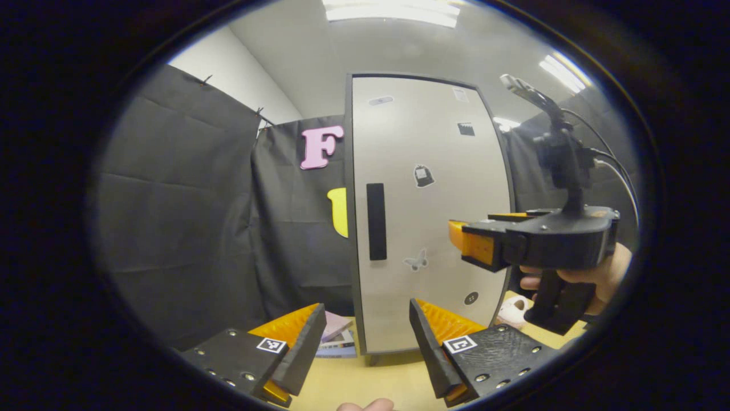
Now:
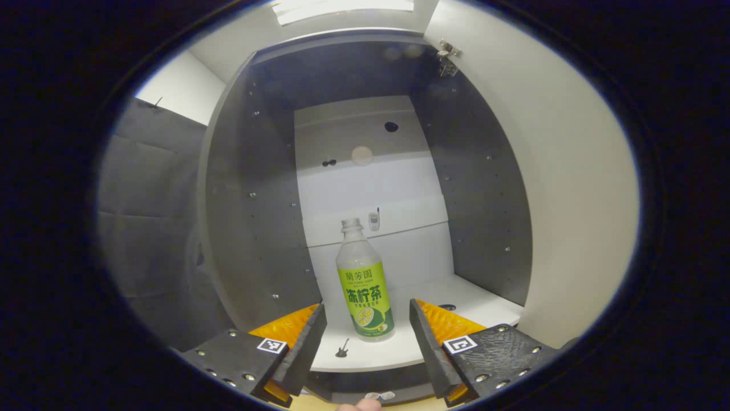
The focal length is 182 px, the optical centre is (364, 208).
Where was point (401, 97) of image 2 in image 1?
hidden
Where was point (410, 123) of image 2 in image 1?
hidden
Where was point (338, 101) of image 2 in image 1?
hidden
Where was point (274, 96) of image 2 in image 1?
hidden
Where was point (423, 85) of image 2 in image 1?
hidden
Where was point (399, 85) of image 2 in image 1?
hidden
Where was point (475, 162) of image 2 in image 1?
hidden
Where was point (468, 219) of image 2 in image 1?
hidden
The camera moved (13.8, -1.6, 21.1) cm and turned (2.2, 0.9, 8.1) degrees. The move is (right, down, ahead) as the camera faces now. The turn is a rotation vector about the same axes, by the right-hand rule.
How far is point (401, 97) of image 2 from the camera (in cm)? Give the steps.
Match in image 1: hidden, so can't triangulate
Depth ≈ 48.6 cm
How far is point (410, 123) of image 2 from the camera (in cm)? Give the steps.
Match in image 1: hidden, so can't triangulate
Depth ≈ 48.0 cm
